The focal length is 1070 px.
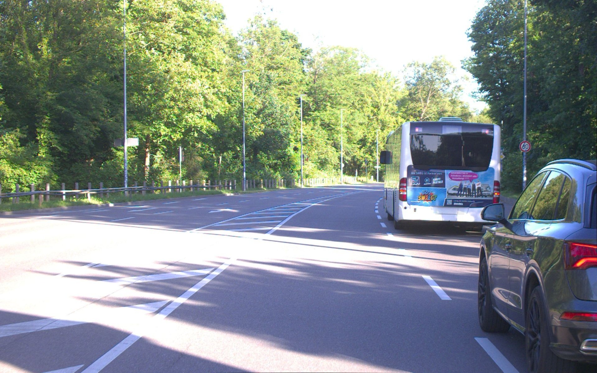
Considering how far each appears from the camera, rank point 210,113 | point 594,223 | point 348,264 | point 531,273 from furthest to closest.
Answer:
point 210,113
point 348,264
point 531,273
point 594,223

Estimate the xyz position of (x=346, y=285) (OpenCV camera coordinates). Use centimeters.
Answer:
(71, 145, 1513)

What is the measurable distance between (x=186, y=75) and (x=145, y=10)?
527 cm

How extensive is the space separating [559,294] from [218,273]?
32.0 feet

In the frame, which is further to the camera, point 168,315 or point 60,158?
point 60,158

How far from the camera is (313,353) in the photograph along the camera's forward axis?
30.5 feet

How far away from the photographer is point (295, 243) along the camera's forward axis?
933 inches

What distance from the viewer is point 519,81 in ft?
244

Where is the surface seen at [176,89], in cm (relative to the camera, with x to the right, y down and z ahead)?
(-735, -563, 6506)

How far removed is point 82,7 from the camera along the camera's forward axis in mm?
59171

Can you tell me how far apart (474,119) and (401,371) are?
1858 cm

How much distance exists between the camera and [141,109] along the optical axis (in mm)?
65724

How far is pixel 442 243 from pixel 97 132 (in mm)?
36035

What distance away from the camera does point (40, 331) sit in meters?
10.2

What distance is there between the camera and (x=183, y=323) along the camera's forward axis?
1101 cm

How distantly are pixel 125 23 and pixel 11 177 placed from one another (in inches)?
478

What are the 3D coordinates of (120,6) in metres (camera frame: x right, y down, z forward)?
(-9.65, -9.58, 58.36)

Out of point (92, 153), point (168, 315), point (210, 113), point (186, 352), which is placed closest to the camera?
point (186, 352)

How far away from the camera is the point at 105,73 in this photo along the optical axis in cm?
5661

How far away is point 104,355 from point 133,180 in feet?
185

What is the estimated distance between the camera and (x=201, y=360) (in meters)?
8.74

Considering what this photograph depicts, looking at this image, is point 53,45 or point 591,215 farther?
point 53,45

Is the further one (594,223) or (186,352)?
(186,352)
